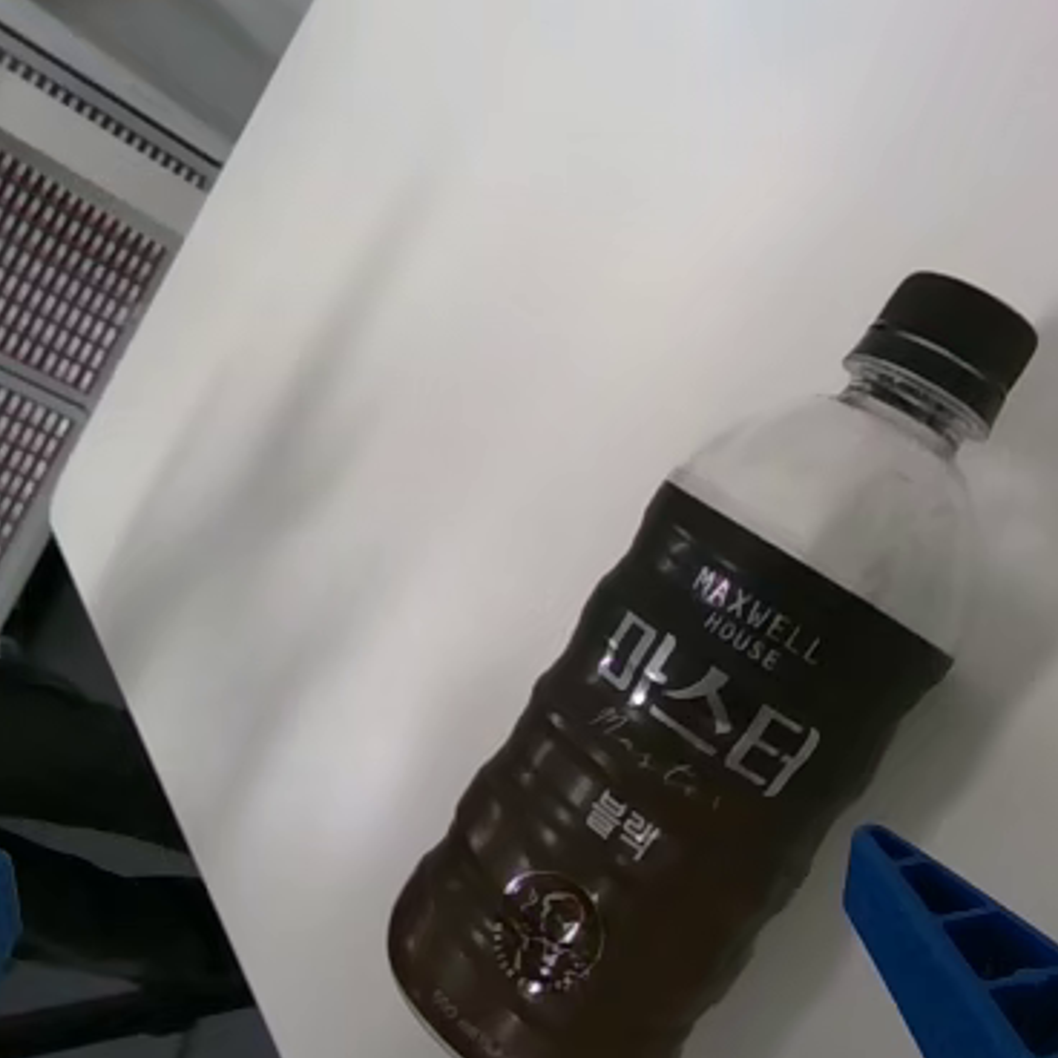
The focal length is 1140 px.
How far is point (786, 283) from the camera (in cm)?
33.1
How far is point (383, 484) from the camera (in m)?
0.48
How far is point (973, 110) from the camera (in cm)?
29.9
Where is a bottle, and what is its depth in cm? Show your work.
Position in the image: (760, 642)
Edge pixels: (599, 589), (868, 775)
Size in the image = sqrt((868 - 599)^2 + (775 - 589)^2) = 327 px
Physical size: about 6.5 cm
Depth = focal length * physical size / size in the image = 1140 * 6.5 / 327 = 22.7 cm
